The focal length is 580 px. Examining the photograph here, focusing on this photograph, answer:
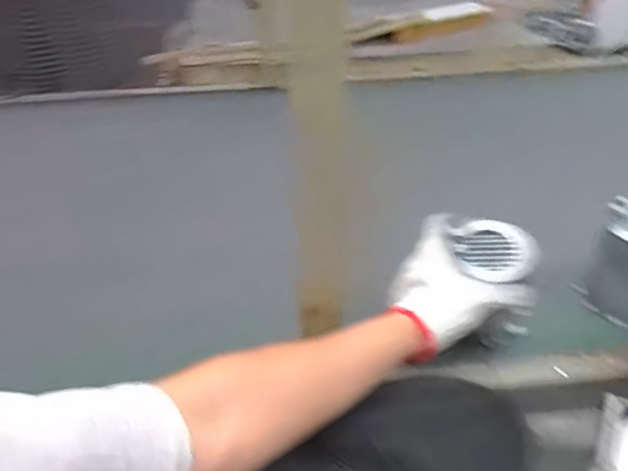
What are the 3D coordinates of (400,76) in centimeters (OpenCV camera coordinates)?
(20.1, -37.3, 135.7)

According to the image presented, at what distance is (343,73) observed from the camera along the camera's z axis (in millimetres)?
1326

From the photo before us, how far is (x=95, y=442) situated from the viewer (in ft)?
0.916

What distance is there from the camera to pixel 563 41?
1498 millimetres

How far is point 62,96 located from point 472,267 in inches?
41.48

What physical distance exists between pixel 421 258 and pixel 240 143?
842mm

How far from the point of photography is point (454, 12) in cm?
144.1

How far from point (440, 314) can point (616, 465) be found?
0.208m

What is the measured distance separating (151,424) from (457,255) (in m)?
0.381

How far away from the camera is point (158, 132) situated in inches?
52.23

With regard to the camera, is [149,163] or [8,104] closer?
[8,104]

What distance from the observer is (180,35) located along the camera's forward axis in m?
1.624

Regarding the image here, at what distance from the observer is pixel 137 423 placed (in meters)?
0.306

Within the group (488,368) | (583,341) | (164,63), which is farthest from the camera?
(164,63)

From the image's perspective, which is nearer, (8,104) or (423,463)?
(423,463)

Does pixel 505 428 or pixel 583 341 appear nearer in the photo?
pixel 505 428

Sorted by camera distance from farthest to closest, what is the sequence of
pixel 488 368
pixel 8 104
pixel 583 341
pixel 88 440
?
pixel 8 104 → pixel 583 341 → pixel 488 368 → pixel 88 440

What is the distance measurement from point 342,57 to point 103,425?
1168 millimetres

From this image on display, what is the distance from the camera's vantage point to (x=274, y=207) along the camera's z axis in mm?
1406

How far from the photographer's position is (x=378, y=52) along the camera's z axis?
53.13 inches

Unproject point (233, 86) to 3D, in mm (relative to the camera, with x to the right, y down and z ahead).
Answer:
(-185, -343, 1320)

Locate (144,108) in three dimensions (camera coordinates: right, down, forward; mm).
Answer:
(-382, -286, 1296)

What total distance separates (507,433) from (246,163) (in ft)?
3.245
